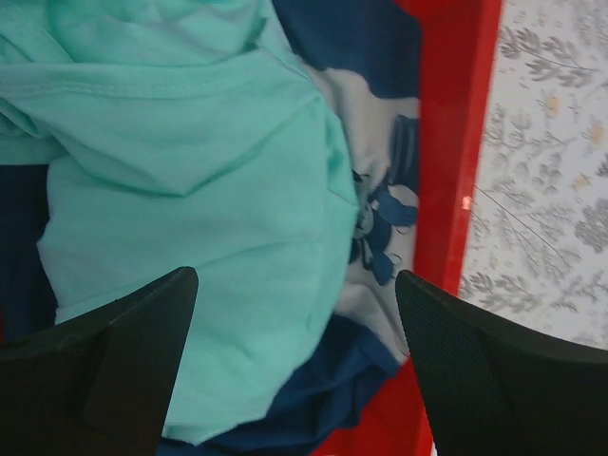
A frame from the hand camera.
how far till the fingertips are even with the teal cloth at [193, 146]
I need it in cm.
Around 6.3 centimeters
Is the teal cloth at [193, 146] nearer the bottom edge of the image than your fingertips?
No
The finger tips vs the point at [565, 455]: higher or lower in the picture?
Higher
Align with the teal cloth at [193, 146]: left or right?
Left
